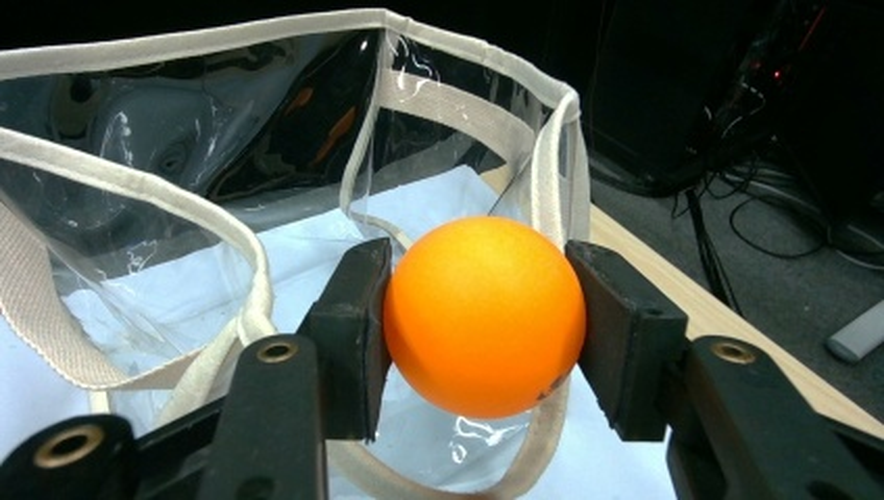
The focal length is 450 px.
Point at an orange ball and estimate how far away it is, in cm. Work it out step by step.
Pixel: (482, 298)
Endpoints: (484, 217), (484, 417)
Apparent span = 417 − 217 = 200 px
Real span ≈ 3.9 cm
Distance = focal length × real span / apparent span = 450 × 3.9 / 200 = 8.8 cm
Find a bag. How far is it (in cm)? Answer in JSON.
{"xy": [226, 151], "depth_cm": 27.0}
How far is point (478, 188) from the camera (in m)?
0.47
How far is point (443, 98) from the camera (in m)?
0.30
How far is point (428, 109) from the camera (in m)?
0.30
